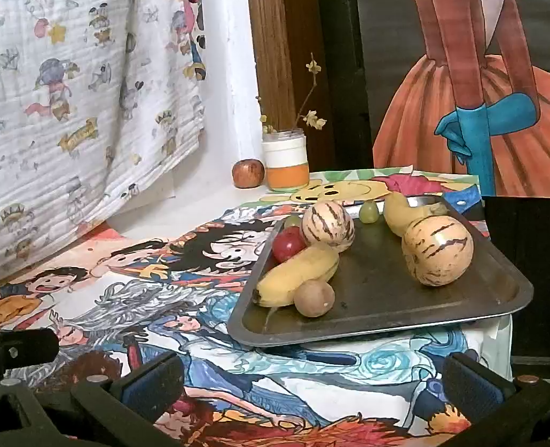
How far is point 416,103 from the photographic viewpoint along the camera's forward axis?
2.892 ft

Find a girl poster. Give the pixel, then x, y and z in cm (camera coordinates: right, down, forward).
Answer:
(484,68), at (46.9, -37.1, 78.3)

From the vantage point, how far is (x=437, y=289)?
10.76 inches

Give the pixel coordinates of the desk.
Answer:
(212,206)

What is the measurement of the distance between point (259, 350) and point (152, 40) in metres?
0.566

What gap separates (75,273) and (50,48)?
11.42 inches

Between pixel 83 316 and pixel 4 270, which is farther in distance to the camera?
pixel 4 270

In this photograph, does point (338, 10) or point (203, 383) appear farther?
point (338, 10)

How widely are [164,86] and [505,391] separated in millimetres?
653

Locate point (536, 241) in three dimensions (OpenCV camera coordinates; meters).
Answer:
(0.642, 0.032, 0.837)

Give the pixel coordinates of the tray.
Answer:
(494,307)

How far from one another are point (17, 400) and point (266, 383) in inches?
6.32

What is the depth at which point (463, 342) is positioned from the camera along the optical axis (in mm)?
213

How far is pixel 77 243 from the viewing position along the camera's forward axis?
516 millimetres

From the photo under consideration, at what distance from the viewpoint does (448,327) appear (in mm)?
227

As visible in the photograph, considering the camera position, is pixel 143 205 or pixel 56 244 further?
pixel 143 205

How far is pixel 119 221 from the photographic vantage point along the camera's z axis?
0.590m

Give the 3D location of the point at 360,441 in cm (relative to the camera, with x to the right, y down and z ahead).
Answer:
(3.7, 9.8, 15.8)

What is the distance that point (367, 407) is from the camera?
0.588 ft

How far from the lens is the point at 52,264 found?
460 mm
